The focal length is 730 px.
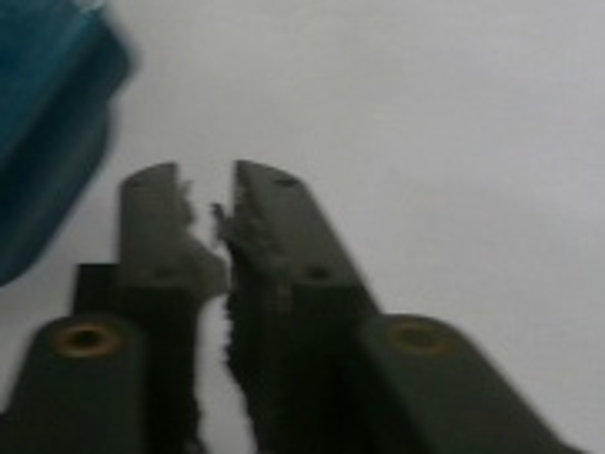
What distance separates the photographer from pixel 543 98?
16.1 centimetres

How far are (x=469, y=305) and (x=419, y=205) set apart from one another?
22mm

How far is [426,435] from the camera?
62mm

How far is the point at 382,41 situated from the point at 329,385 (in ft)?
0.338

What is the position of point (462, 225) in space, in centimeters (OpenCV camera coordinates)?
(3.1, -0.1, 15.6)

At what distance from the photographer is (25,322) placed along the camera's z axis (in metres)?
0.155

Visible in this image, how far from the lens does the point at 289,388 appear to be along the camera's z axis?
7.8cm

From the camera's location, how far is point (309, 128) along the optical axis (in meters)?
0.160

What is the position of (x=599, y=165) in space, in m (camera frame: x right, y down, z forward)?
(0.057, -0.013, 0.158)

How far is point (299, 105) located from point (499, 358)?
0.213ft

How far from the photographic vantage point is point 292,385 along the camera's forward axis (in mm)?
78

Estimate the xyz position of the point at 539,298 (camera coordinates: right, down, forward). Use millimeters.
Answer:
(44, 13, 154)

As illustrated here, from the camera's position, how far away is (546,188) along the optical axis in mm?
158

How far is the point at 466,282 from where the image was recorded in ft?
0.506

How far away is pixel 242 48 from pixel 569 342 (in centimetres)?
8.9

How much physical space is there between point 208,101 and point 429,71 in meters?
0.047

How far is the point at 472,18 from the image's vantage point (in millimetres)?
165

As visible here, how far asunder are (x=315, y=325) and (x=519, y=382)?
8.7 centimetres
